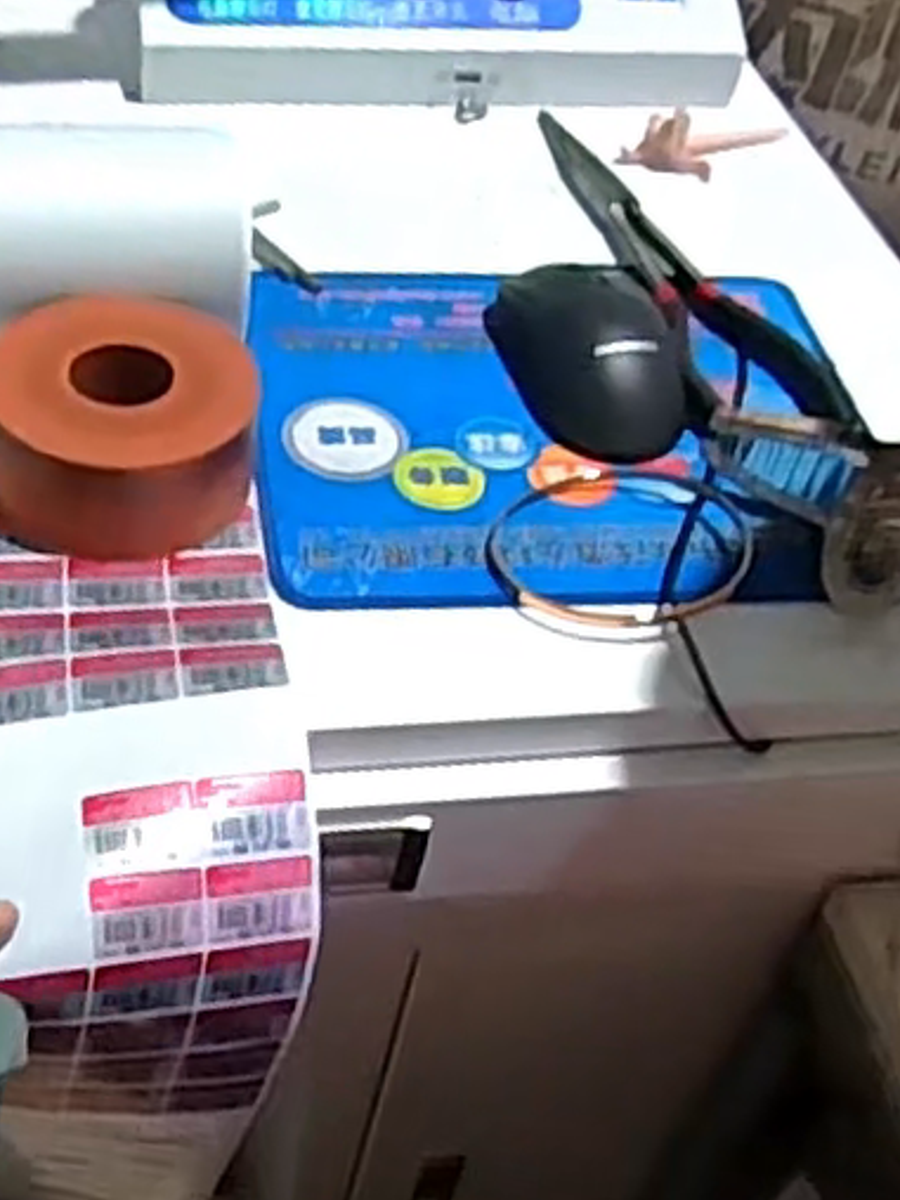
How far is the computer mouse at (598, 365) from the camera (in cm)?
59.6
